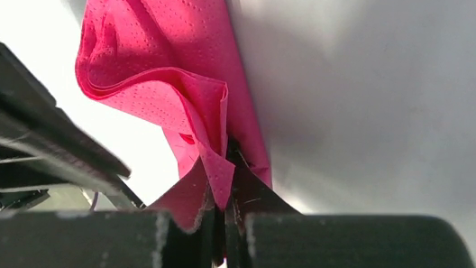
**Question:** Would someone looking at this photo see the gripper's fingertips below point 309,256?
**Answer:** No

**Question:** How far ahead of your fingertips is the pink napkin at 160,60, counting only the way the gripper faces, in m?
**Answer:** 0.017 m

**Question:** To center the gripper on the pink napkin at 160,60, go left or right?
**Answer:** Left

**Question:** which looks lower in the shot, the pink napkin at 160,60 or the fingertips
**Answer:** The fingertips

